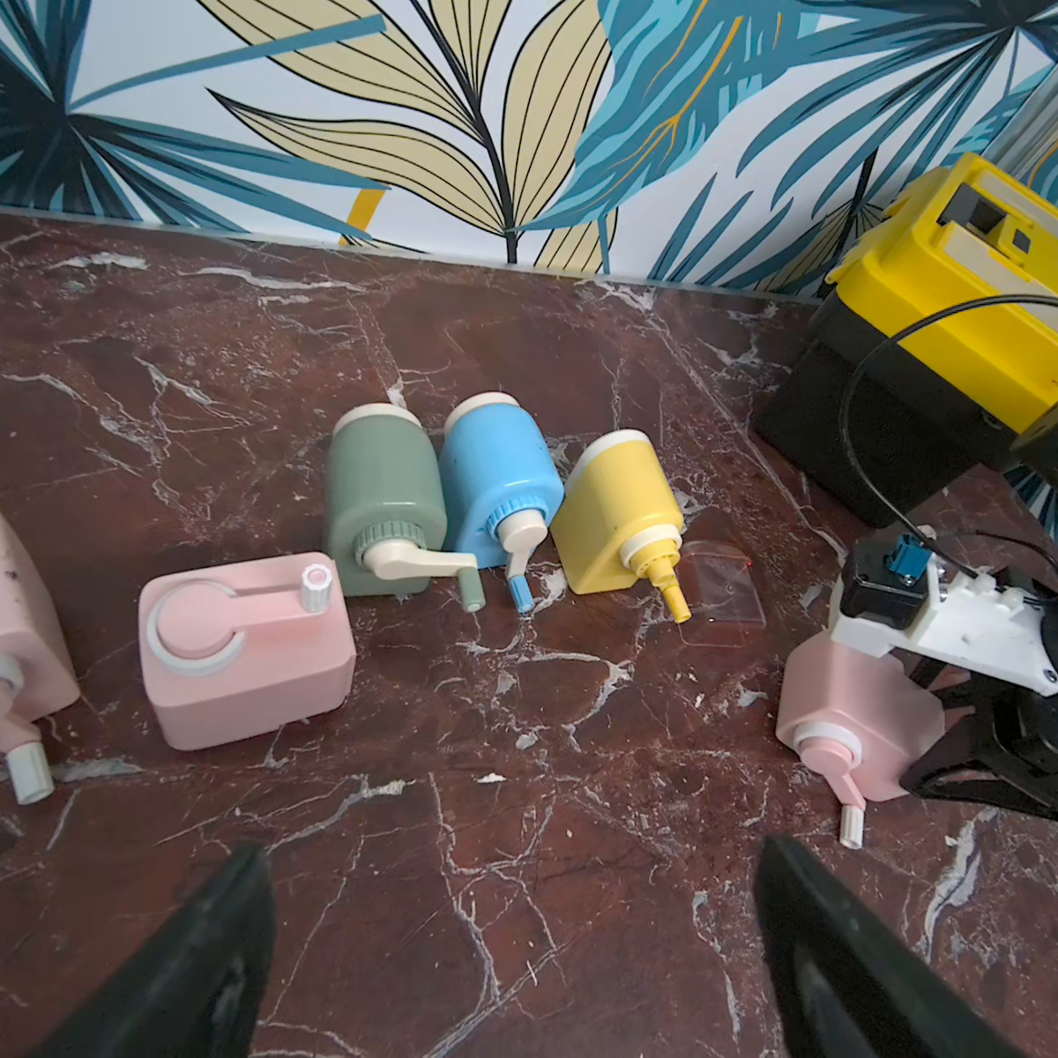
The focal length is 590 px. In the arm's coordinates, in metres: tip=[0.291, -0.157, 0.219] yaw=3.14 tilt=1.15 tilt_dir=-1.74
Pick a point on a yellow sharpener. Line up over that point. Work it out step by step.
Yellow sharpener: at (620, 513)
Where the gripper would land: (352, 953)
Error right in the image ~ 0.106 m
Error up in the image ~ 0.187 m
Image right, in the arm's axes = (cos(yaw), sin(yaw)) = (cos(3.14), sin(3.14)) = (-1.000, 0.002)
Image up, in the arm's axes = (-sin(yaw), cos(yaw)) = (-0.002, -1.000)
Move = error right * image right + error up * image up = 0.106 * (-1.000, 0.002) + 0.187 * (-0.002, -1.000) = (-0.106, -0.187) m
Goal = tip + move = (0.291, -0.157) + (-0.106, -0.187) = (0.185, -0.344) m
Distance to move = sqrt((-0.106)**2 + (-0.187)**2) = 0.215 m
Lined up before moving (within 0.02 m)? 0.215 >= 0.02, so no
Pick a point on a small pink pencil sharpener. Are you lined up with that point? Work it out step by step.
Small pink pencil sharpener: at (855, 722)
Where the gripper would land: (352, 953)
Error right in the image ~ 0.255 m
Error up in the image ~ 0.101 m
Image right, in the arm's axes = (cos(yaw), sin(yaw)) = (cos(3.14), sin(3.14)) = (-1.000, 0.002)
Image up, in the arm's axes = (-sin(yaw), cos(yaw)) = (-0.002, -1.000)
Move = error right * image right + error up * image up = 0.255 * (-1.000, 0.002) + 0.101 * (-0.002, -1.000) = (-0.255, -0.100) m
Goal = tip + move = (0.291, -0.157) + (-0.255, -0.100) = (0.036, -0.257) m
Distance to move = sqrt((-0.255)**2 + (-0.100)**2) = 0.274 m
Lined up (within 0.02 m)? 0.274 >= 0.02, so no
